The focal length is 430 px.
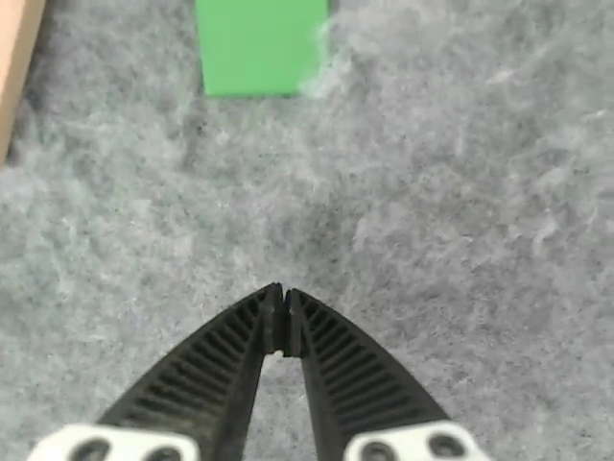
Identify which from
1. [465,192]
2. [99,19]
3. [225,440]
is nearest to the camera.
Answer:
[225,440]

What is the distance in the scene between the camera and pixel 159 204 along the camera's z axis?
13.2cm

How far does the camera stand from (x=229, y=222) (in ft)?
0.445

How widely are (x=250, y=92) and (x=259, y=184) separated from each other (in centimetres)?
2.8

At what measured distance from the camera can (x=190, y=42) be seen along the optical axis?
0.403 feet

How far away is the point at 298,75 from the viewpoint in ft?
0.390

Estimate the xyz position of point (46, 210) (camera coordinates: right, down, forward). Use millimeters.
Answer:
(-80, -6, 129)

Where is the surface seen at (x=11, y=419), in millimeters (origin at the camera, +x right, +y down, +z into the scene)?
(-101, 62, 142)

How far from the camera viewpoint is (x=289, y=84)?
12.0 centimetres

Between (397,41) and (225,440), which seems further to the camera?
(397,41)

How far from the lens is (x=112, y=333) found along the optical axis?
0.457ft

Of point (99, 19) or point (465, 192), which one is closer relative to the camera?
point (99, 19)

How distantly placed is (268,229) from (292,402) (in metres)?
0.062

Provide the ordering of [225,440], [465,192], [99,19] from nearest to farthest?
[225,440] → [99,19] → [465,192]

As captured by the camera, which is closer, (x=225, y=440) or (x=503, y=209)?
(x=225, y=440)

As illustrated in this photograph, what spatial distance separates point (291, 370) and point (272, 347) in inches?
1.57

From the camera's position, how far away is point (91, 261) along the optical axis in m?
0.134

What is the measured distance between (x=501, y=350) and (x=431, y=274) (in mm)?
41

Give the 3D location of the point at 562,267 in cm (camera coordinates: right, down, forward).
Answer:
(8.6, 1.3, 15.2)

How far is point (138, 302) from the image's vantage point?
0.453 feet

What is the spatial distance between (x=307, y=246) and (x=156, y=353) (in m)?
0.061

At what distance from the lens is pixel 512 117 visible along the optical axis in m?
0.138

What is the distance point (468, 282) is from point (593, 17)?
9.2cm
